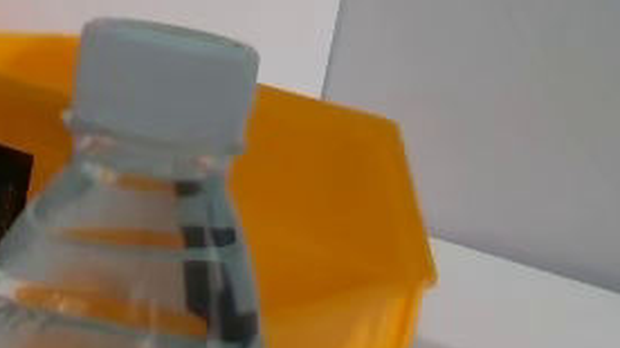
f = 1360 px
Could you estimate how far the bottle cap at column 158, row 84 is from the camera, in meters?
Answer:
About 0.233 meters from the camera.
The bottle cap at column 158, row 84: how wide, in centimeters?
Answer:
Close to 1.9 centimeters.
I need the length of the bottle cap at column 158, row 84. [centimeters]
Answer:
Roughly 3.0 centimeters.
